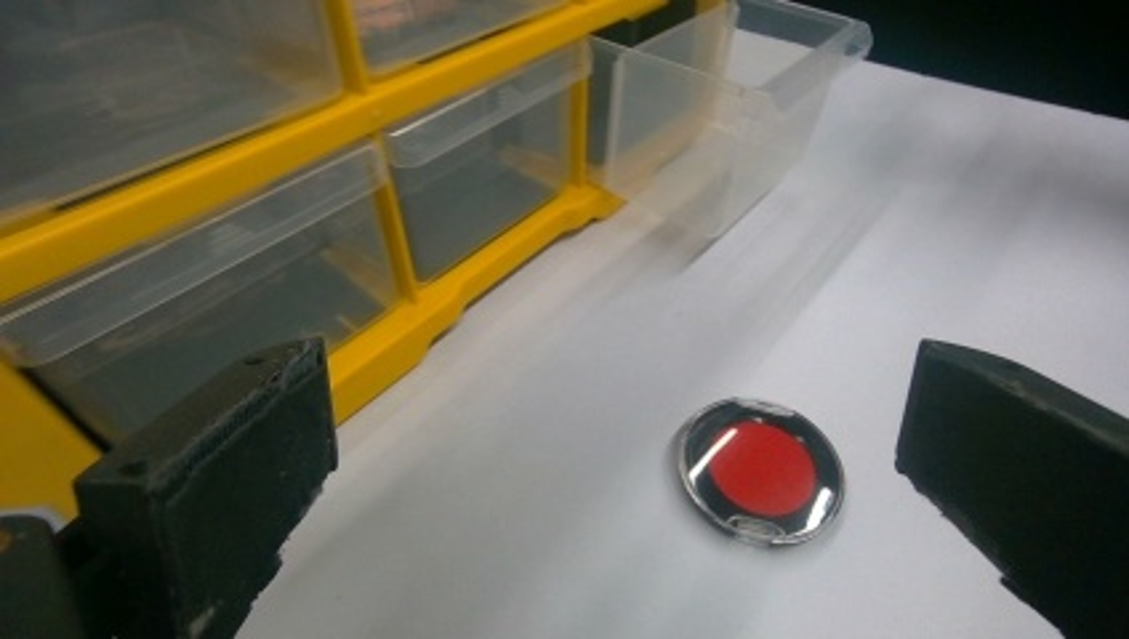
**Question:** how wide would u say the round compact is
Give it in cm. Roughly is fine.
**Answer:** 6 cm.

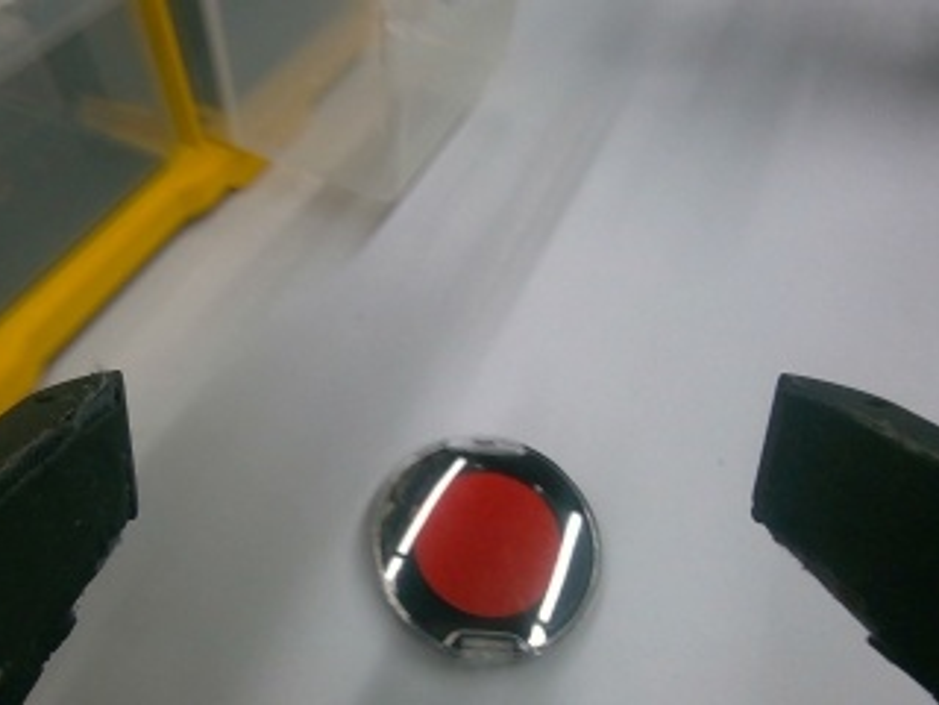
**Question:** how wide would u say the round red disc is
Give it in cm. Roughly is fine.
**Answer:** 4 cm.

